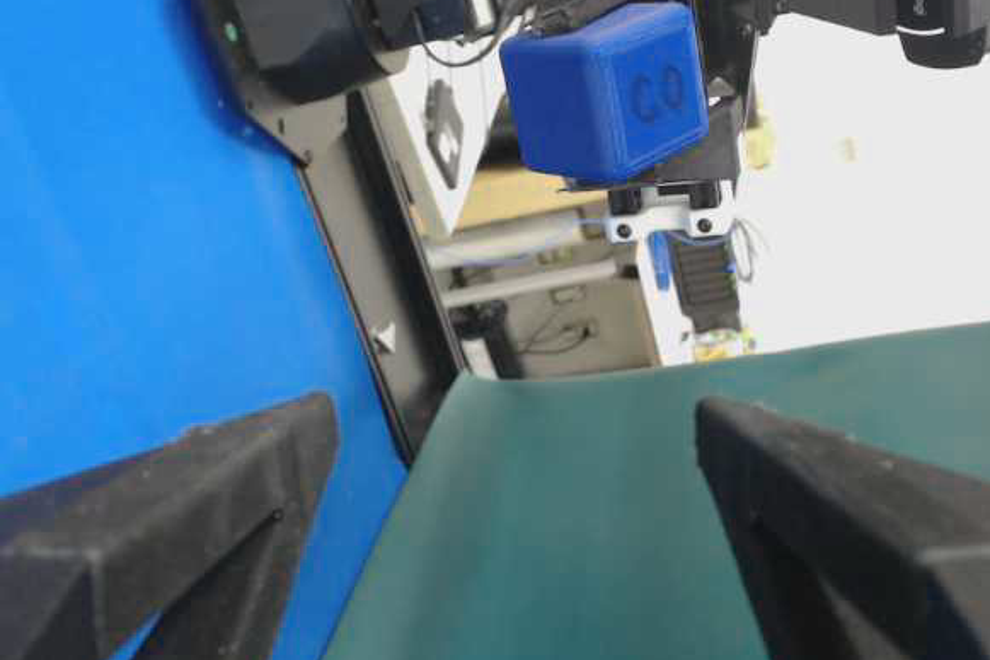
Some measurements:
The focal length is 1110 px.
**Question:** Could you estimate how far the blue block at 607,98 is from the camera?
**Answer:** It's roughly 29.3 cm from the lens.

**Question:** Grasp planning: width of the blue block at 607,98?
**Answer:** It's about 5.4 cm across.

